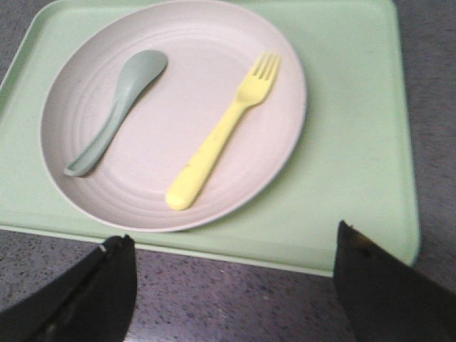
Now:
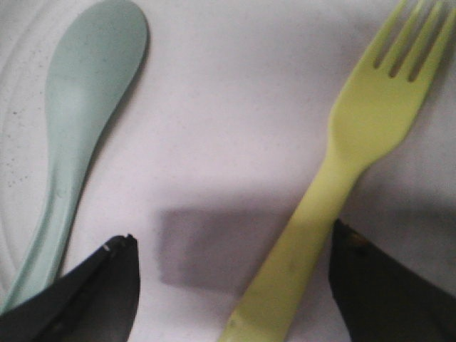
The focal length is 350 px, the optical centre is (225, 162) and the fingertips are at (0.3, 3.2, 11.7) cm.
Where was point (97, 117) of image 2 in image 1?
[140, 85]
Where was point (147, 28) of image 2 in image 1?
[167, 60]
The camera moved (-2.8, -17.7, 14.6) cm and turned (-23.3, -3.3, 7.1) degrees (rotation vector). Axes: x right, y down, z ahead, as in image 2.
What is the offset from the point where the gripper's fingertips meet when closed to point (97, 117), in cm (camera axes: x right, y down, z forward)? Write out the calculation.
Same point in image 1: (140, 85)
Lens distortion: small
Without the rotation = (140, 85) rotated by (23.3, 3.3, -7.1) degrees = (127, -73)
Shift in y = -73 − 117 = -190 px
Pixels from centre = -73 − 162 = -235 px
Depth = (focal length × move down − pixels from centre × move ahead) ÷ shift = (350 × (-17.7) − (-235) × 14.6) ÷ (-190) = (-6195 − (-3431)) ÷ (-190) = -2764 ÷ (-190) = 14.5 cm
Right of the camera = (x − centre x) × depth ÷ focal length = (97 − 225) × 14.5 ÷ 350 = -5.3 cm
Down from the camera = (y − centre y) × depth ÷ focal length = (117 − 162) × 14.5 ÷ 350 = -1.9 cm
From the fingertips = (right, down, depth) − fingertips = (-5.3, -1.9, 14.5) − (0.3, 3.2, 11.7) = (-5.6, -5.1, 2.8) cm
Would closing now pinch that exact spot? no
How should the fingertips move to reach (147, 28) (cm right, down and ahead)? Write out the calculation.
Same point in image 1: (167, 60)
Lens distortion: small
Without the rotation = (167, 60) rotated by (23.3, 3.3, -7.1) degrees = (151, -115)
Shift in y = -115 − 28 = -143 px
Pixels from centre = -115 − 162 = -277 px
Depth = (focal length × move down − pixels from centre × move ahead) ÷ shift = (350 × (-17.7) − (-277) × 14.6) ÷ (-143) = (-6195 − (-4044.2)) ÷ (-143) = -2150.8 ÷ (-143) = 15.0 cm
Right of the camera = (x − centre x) × depth ÷ focal length = (147 − 225) × 15.0 ÷ 350 = -3.3 cm
Down from the camera = (y − centre y) × depth ÷ focal length = (28 − 162) × 15.0 ÷ 350 = -5.7 cm
From the fingertips = (right, down, depth) − fingertips = (-3.3, -5.7, 15.0) − (0.3, 3.2, 11.7) = (-3.6, -8.9, 3.3) cm
Would closing now pinch that exact spot? no
